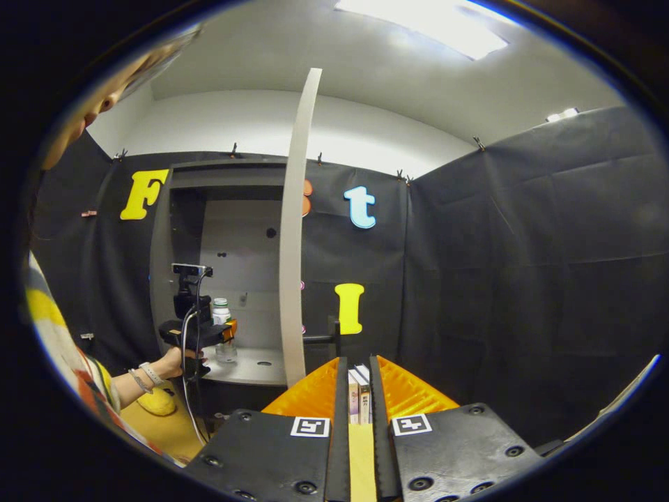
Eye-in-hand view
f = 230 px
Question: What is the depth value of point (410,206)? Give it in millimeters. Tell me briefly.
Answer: Roughly 1255 mm.

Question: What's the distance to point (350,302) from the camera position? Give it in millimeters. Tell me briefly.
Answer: 1041 mm from the camera.

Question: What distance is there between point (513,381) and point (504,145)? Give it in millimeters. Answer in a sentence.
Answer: My estimate is 1050 mm.

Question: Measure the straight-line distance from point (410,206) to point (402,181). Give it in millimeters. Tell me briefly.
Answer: approx 196 mm

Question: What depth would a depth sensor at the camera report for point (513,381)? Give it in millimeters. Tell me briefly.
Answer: Somewhere near 458 mm.

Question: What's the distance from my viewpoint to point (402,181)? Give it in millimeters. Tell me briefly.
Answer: About 1295 mm.

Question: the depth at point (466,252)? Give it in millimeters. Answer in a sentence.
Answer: It's about 815 mm away.

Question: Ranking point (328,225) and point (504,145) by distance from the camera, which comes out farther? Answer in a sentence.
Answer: The more distant is point (328,225).

